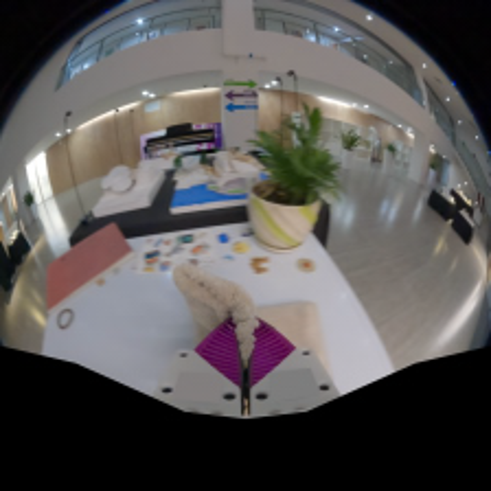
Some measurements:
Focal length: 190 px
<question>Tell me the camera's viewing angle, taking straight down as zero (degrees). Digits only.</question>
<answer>51</answer>
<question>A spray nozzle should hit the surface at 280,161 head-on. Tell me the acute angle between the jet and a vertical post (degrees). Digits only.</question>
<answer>69</answer>
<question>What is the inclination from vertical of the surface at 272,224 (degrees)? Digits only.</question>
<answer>5</answer>
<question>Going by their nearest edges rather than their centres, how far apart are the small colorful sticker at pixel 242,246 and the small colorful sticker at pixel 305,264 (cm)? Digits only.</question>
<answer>13</answer>
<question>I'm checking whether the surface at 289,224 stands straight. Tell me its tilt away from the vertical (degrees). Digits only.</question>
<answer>4</answer>
